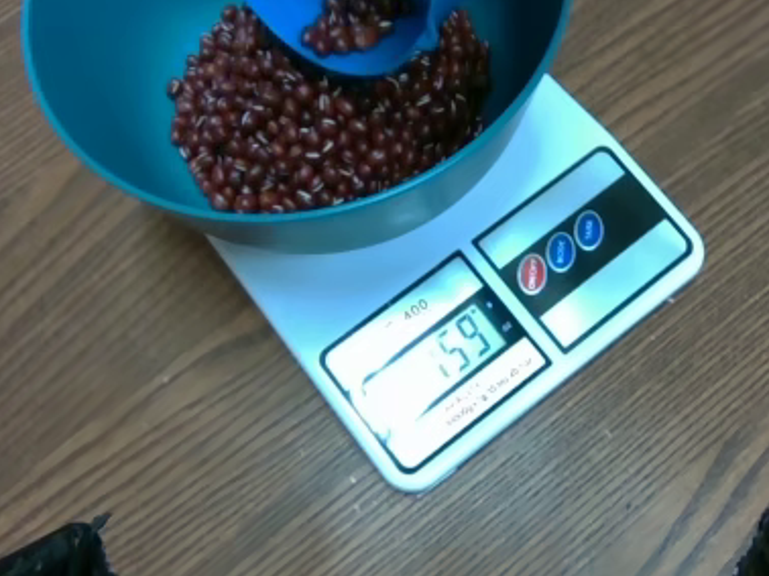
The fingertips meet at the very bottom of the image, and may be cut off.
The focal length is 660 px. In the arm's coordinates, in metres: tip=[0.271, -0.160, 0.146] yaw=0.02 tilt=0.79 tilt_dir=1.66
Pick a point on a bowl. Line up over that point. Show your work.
Bowl: at (116, 21)
Going straight down, the gripper lands at: (458, 560)
Gap right in the image ≈ -0.118 m
Gap up in the image ≈ 0.178 m
Image right, in the arm's axes = (cos(yaw), sin(yaw)) = (cos(0.02), sin(0.02)) = (1.000, 0.020)
Image up, in the arm's axes = (-sin(yaw), cos(yaw)) = (-0.020, 1.000)
Move = gap right * image right + gap up * image up = -0.118 * (1.000, 0.020) + 0.178 * (-0.020, 1.000) = (-0.122, 0.176) m
Target = tip + move = (0.271, -0.160) + (-0.122, 0.176) = (0.149, 0.016) m
Length of the move = sqrt((-0.122)^2 + 0.176^2) = 0.214 m
Lined up before moving (within 0.02 m)? 0.214 >= 0.02, so no
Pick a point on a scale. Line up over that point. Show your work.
Scale: at (438, 324)
Going straight down, the gripper lands at: (458, 560)
Gap right in the image ≈ -0.006 m
Gap up in the image ≈ 0.083 m
Image right, in the arm's axes = (cos(yaw), sin(yaw)) = (cos(0.02), sin(0.02)) = (1.000, 0.020)
Image up, in the arm's axes = (-sin(yaw), cos(yaw)) = (-0.020, 1.000)
Move = gap right * image right + gap up * image up = -0.006 * (1.000, 0.020) + 0.083 * (-0.020, 1.000) = (-0.008, 0.083) m
Target = tip + move = (0.271, -0.160) + (-0.008, 0.083) = (0.263, -0.077) m
Length of the move = sqrt((-0.008)^2 + 0.083^2) = 0.083 m
Lined up before moving (within 0.02 m)? 0.083 >= 0.02, so no
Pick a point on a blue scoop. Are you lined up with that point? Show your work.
Blue scoop: at (289, 3)
Going straight down, the gripper lands at: (458, 560)
Gap right in the image ≈ -0.060 m
Gap up in the image ≈ 0.195 m
Image right, in the arm's axes = (cos(yaw), sin(yaw)) = (cos(0.02), sin(0.02)) = (1.000, 0.020)
Image up, in the arm's axes = (-sin(yaw), cos(yaw)) = (-0.020, 1.000)
Move = gap right * image right + gap up * image up = -0.060 * (1.000, 0.020) + 0.195 * (-0.020, 1.000) = (-0.064, 0.194) m
Target = tip + move = (0.271, -0.160) + (-0.064, 0.194) = (0.207, 0.034) m
Length of the move = sqrt((-0.064)^2 + 0.194^2) = 0.204 m
Lined up (within 0.02 m)? 0.204 >= 0.02, so no
